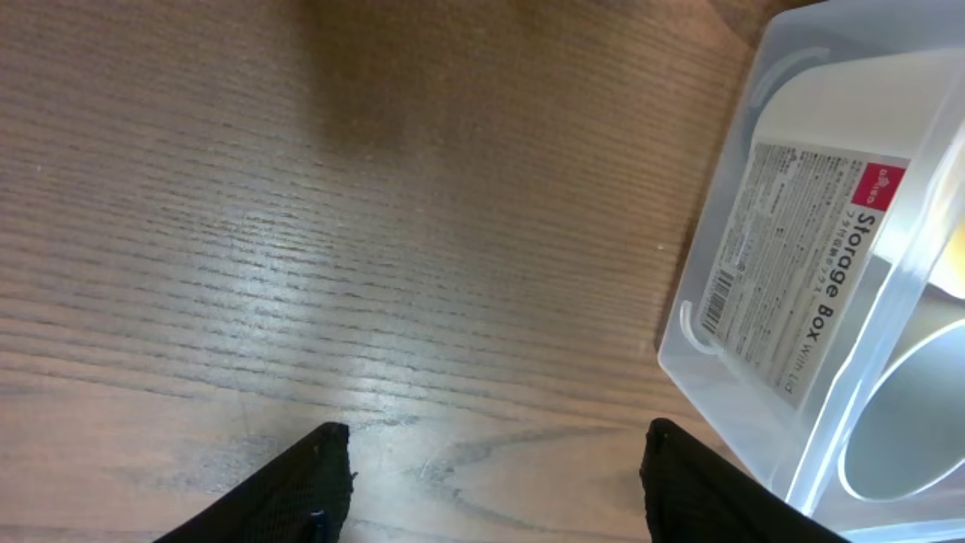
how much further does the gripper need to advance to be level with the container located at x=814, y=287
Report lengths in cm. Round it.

6 centimetres

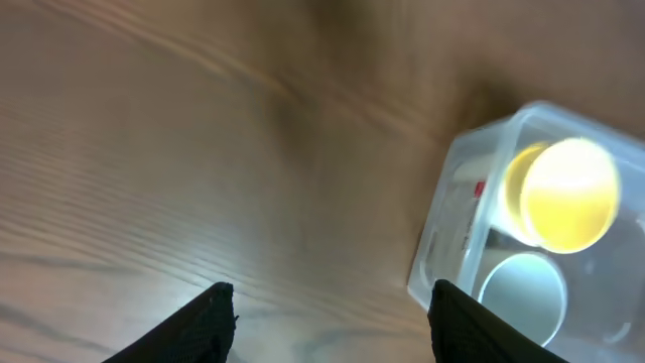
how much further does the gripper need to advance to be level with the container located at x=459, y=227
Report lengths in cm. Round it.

14 centimetres

